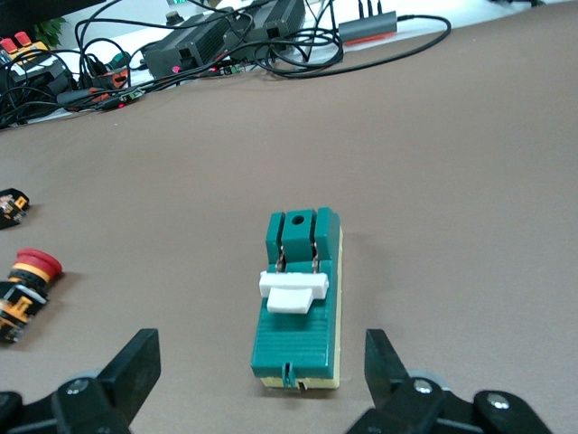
Operator: Tell me: the switch at pixel (x=297, y=298) or the point at (x=199, y=101), which is nearer the camera? Answer in a sentence.
Robot: That would be the switch at pixel (x=297, y=298).
Operator: Depth-wise, how much farther is the point at (x=120, y=139) than the point at (x=406, y=394)? Report lengths in m. Answer in a sentence.
Robot: The gap is 0.433 meters.
Operator: Tell me how much more distant the point at (x=26, y=383) is than the point at (x=498, y=318). Report lengths in m. Tell me briefly.
Robot: About 0.052 meters further away.
Operator: between the point at (x=480, y=355) and the point at (x=133, y=217) which is further from camera
Answer in a sentence.
Robot: I think the point at (x=133, y=217).
